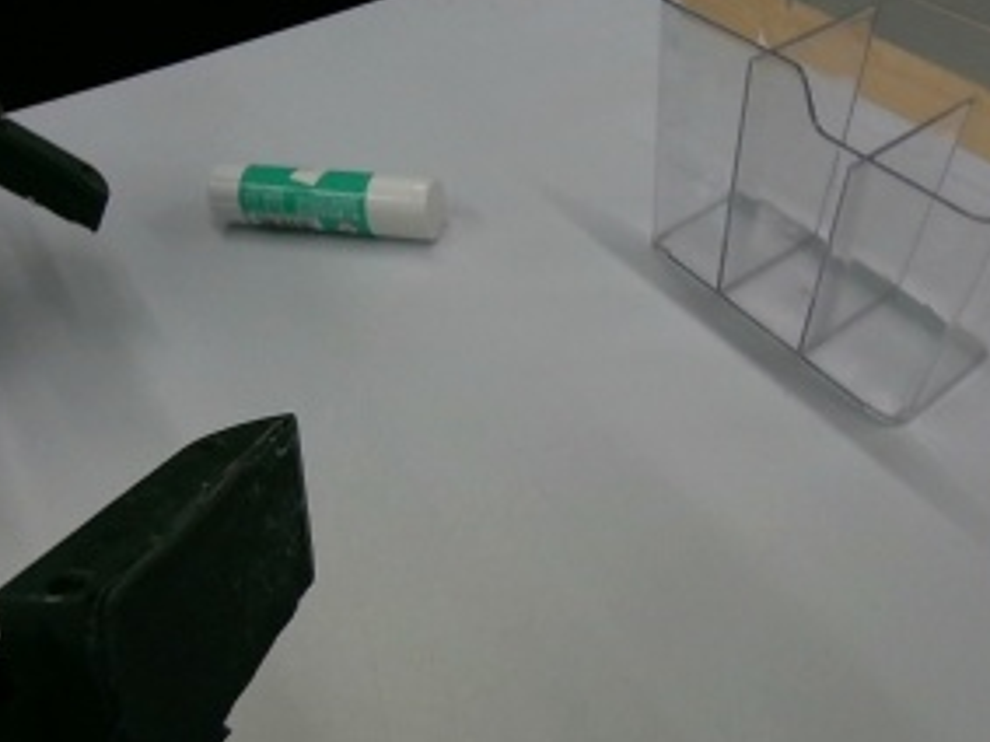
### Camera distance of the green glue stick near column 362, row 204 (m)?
0.305 meters.

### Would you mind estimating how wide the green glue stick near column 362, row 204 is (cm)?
2.4 centimeters.

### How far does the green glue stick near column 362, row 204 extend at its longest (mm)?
99 millimeters.

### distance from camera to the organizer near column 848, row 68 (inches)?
10.1 inches.

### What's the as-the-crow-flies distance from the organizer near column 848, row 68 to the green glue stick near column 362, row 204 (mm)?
188 millimeters.

